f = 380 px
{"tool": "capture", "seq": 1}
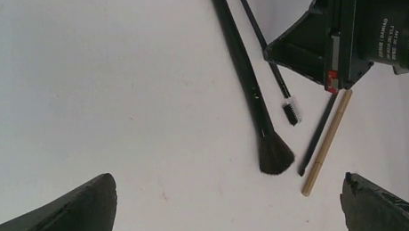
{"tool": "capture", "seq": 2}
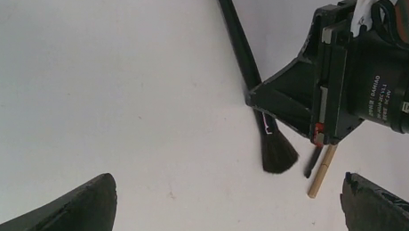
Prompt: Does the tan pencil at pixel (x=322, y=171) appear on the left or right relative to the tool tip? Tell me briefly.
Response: Should be right.

